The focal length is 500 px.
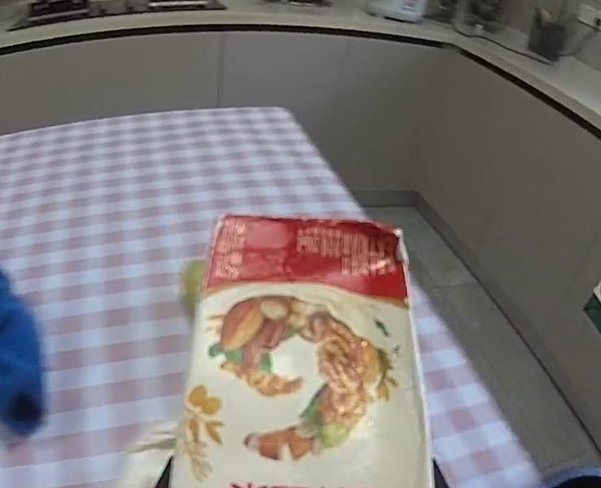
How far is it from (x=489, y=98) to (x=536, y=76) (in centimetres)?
23.4

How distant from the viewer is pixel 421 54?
1.761m

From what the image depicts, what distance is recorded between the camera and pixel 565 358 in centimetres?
137.1

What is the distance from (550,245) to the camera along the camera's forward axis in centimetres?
142.2

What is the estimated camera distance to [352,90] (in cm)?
179.5

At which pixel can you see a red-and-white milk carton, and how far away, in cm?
(305, 441), 9.0 cm

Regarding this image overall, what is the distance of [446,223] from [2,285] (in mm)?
1893

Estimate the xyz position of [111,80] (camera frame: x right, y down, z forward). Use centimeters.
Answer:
(-60.1, -55.3, 148.4)

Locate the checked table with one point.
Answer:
(69, 197)

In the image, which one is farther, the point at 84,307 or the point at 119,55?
the point at 119,55

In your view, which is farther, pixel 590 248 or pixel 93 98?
pixel 93 98

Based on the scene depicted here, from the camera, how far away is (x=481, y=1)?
2.094m

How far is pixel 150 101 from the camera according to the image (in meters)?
1.578

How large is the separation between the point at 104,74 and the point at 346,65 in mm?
825

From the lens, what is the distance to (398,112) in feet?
6.249

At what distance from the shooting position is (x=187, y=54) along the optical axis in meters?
1.521

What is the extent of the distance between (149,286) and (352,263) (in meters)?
0.219

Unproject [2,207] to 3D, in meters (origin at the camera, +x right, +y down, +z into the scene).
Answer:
(-0.254, -0.042, 0.374)

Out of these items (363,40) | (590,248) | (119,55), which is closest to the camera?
(590,248)
